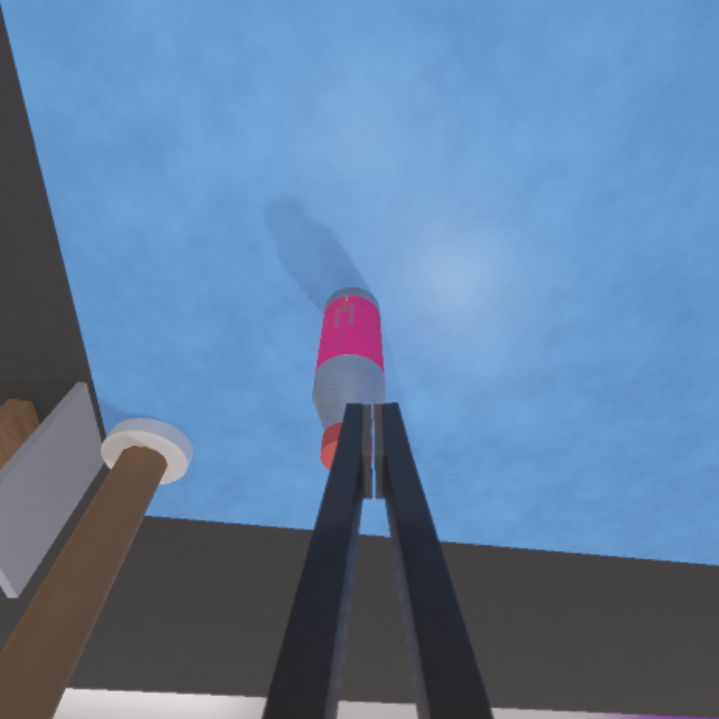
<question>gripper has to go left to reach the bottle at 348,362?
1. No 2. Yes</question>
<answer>2</answer>
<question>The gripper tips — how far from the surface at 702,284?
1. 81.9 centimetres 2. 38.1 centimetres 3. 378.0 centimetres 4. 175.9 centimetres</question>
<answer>2</answer>
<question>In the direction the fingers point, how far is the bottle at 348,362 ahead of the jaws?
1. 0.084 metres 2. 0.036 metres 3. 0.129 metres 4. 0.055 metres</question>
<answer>3</answer>
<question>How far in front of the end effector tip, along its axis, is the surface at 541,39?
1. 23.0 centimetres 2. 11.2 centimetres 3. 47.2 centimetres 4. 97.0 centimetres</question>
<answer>1</answer>
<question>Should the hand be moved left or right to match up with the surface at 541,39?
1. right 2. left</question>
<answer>1</answer>
